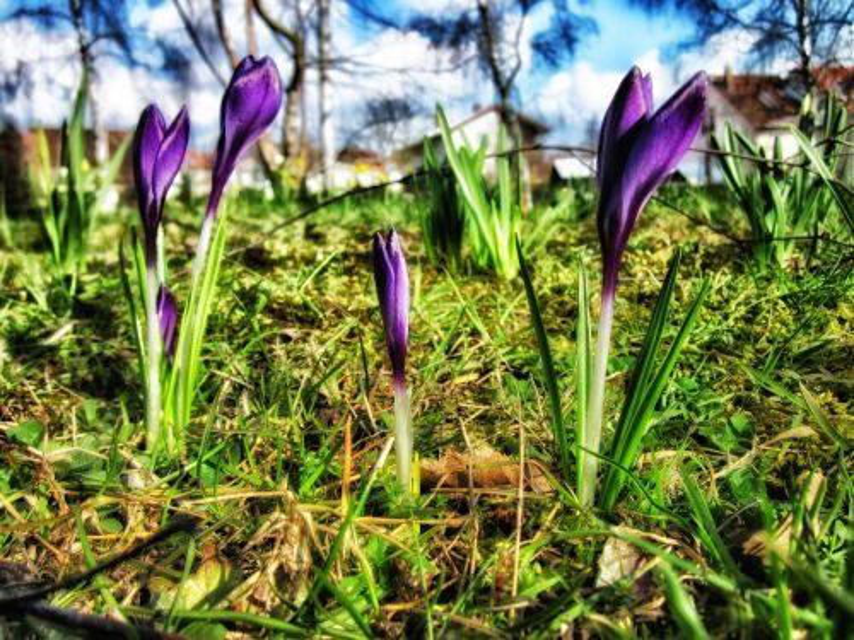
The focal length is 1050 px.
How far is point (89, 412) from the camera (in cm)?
42.9
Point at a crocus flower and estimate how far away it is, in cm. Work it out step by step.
Pixel: (625, 197)
Edges: (581, 500), (649, 81)
Apparent size = √((649 - 581)² + (500 - 81)²) = 424 px
True size ≈ 10.9 cm
Distance = focal length × true size / apparent size = 1050 × 10.9 / 424 = 27.0 cm
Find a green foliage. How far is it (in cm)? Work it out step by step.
Pixel: (648, 381)
Edges: (603, 507), (678, 251)
Apparent size = √((678 - 603)² + (507 - 251)²) = 267 px
True size ≈ 7.5 cm
Distance = focal length × true size / apparent size = 1050 × 7.5 / 267 = 29.5 cm
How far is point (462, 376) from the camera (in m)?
0.42
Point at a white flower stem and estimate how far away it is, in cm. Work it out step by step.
Pixel: (596, 401)
Edges: (586, 506), (610, 290)
Apparent size = √((610 - 586)² + (506 - 290)²) = 217 px
True size ≈ 6.0 cm
Distance = focal length × true size / apparent size = 1050 × 6.0 / 217 = 29.0 cm
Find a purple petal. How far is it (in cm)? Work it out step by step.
Pixel: (646, 168)
Edges: (607, 284), (701, 72)
Apparent size = √((701 - 607)² + (284 - 72)²) = 232 px
True size ≈ 6.0 cm
Distance = focal length × true size / apparent size = 1050 × 6.0 / 232 = 27.2 cm
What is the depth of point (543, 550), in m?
0.29
